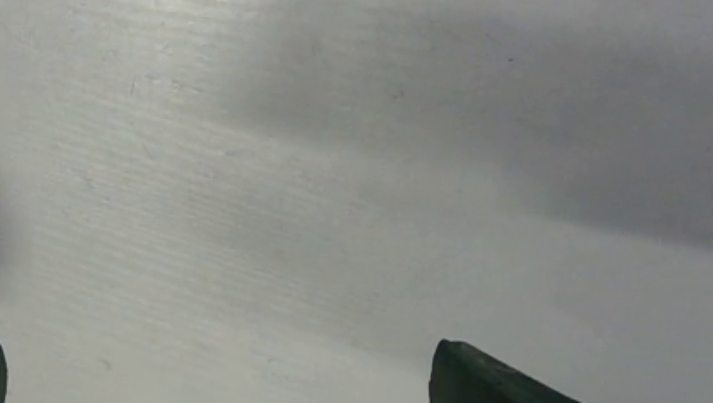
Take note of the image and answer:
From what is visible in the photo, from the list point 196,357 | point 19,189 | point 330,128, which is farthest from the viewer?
point 196,357

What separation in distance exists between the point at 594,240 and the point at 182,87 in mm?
108

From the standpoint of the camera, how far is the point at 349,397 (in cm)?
23.2

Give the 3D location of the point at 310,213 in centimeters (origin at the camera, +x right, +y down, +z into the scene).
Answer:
(-1.3, 0.3, 19.9)

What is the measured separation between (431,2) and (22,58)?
10.8 centimetres

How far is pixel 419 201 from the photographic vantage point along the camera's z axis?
19.2 cm

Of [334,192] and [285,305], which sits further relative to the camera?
[285,305]

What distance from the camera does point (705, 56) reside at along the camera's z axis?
163 mm

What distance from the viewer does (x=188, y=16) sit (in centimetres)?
17.7

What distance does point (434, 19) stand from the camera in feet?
0.551

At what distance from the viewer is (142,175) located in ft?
0.669

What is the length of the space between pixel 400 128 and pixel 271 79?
0.033m

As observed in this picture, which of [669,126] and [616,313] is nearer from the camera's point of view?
[669,126]

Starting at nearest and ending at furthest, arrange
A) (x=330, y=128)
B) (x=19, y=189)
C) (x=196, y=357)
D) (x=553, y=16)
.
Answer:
1. (x=553, y=16)
2. (x=330, y=128)
3. (x=19, y=189)
4. (x=196, y=357)

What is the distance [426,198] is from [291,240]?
40 millimetres

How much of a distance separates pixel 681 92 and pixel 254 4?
93mm

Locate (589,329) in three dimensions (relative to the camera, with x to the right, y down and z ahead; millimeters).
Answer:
(59, 33, 201)

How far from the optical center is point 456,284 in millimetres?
202

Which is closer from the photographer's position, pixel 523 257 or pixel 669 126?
pixel 669 126

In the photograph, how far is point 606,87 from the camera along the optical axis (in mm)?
169

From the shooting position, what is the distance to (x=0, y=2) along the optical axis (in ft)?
0.604

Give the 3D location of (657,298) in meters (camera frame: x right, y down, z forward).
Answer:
(0.072, 0.024, 0.193)
